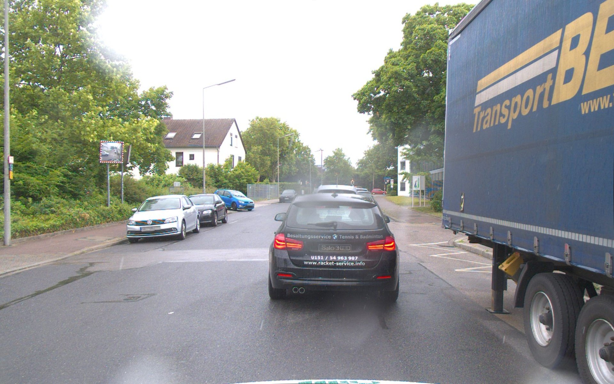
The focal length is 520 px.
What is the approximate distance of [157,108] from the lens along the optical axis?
32.6 m

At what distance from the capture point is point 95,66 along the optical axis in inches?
927

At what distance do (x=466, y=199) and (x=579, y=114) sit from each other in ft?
9.19

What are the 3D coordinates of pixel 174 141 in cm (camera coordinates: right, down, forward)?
(-1703, -554, 6380)

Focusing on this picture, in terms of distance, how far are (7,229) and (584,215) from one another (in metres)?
14.6

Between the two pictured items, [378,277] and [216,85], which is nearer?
[378,277]

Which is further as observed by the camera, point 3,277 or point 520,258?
point 3,277

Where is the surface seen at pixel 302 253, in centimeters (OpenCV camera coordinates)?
(-12, 74, 622)

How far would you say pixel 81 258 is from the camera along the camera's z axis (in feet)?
40.6

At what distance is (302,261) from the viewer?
619 centimetres

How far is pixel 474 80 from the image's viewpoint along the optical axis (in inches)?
265

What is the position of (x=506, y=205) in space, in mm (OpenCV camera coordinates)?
(2055, 166, 5446)

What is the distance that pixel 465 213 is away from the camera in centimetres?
684

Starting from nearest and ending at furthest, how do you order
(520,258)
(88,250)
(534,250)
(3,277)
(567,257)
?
(567,257)
(534,250)
(520,258)
(3,277)
(88,250)

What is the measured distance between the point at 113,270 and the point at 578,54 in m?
8.79

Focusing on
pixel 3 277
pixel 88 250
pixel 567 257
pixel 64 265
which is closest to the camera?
pixel 567 257

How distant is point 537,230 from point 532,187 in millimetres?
400

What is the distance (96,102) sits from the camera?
85.0 ft

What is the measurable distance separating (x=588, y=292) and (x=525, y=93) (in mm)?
1888

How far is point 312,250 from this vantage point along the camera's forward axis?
248 inches

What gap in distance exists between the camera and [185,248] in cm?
1367

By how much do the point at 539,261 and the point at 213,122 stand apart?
65.5 meters
